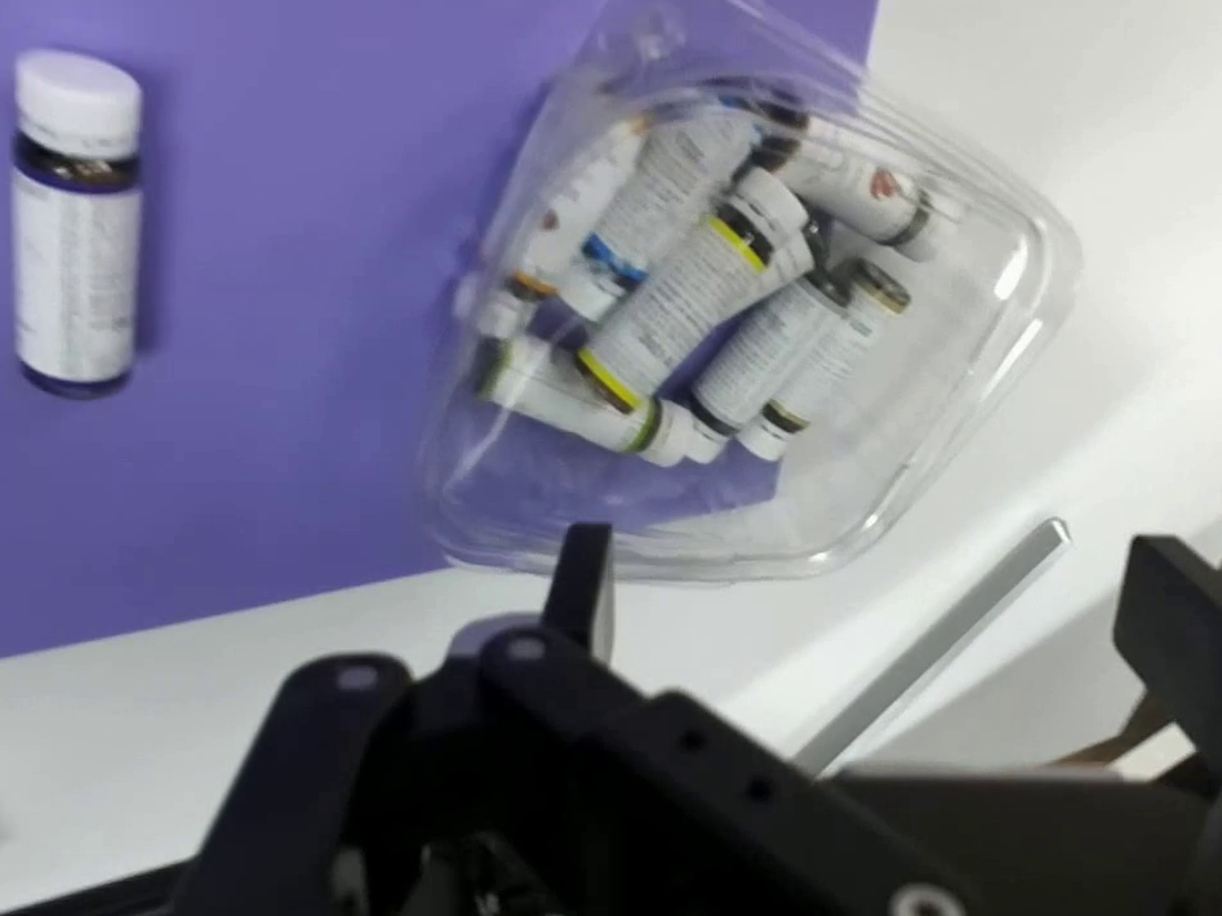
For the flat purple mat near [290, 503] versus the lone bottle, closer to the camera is the lone bottle.
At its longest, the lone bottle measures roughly 78 millimeters.
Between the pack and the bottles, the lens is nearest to the bottles.
